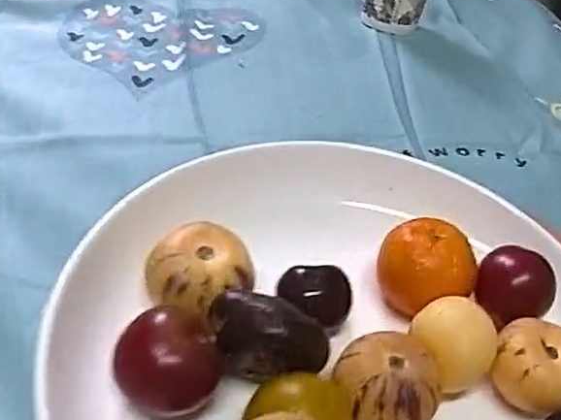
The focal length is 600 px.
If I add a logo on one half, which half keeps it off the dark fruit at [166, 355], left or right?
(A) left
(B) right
B

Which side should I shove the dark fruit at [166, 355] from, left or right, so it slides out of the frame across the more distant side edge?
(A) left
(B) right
A

